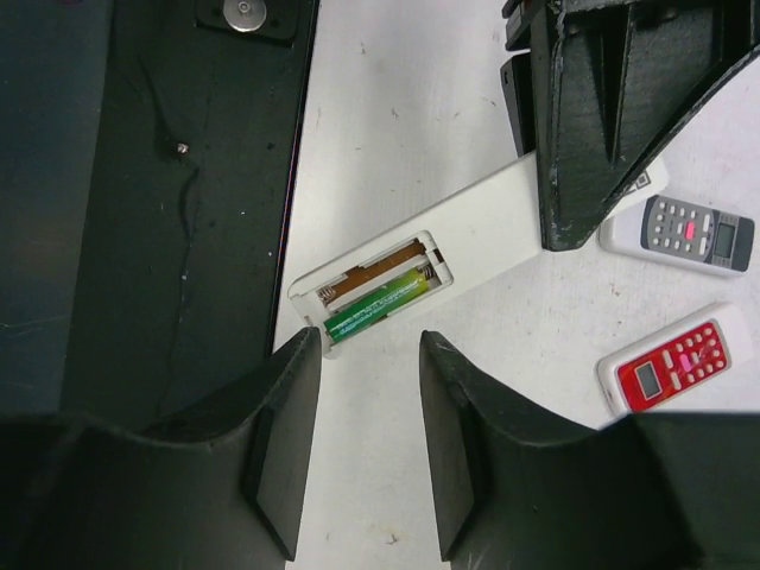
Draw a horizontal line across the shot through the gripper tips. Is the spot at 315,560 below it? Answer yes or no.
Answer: Yes.
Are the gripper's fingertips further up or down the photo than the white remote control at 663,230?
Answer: The gripper's fingertips are further down in the photo.
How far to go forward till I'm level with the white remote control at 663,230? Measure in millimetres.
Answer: Measured along the approach axis, the fingertips are short of the white remote control at 663,230 by 188 millimetres.
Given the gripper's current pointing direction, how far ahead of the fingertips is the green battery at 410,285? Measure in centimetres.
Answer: Depth-wise, along the approach, the green battery at 410,285 lies in front of the fingers by 3 centimetres.
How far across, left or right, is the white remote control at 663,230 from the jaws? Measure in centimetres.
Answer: The lateral shift required before the jaws line up with the white remote control at 663,230 is 23 centimetres to the right.
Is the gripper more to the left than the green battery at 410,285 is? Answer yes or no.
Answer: Yes
